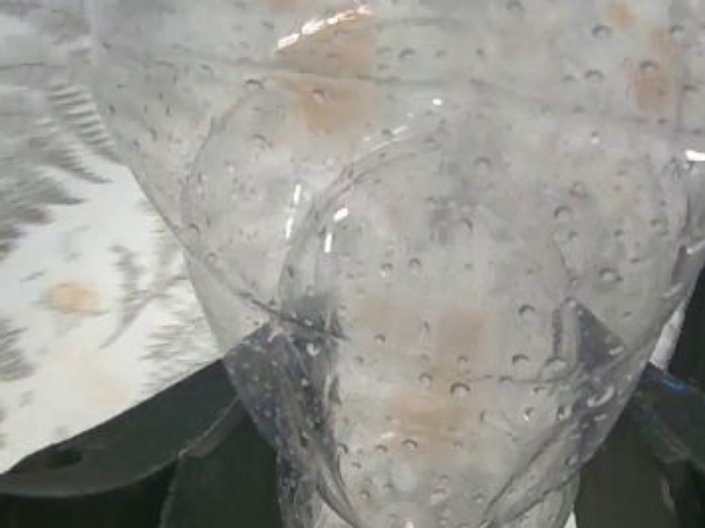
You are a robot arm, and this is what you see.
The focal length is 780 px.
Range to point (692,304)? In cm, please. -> 42.6 cm
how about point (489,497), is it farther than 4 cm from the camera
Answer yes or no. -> yes
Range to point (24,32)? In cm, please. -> 34.6 cm
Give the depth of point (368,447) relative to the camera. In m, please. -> 0.065 m
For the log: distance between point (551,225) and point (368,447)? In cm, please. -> 2.3 cm
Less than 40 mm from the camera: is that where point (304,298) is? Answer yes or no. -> no
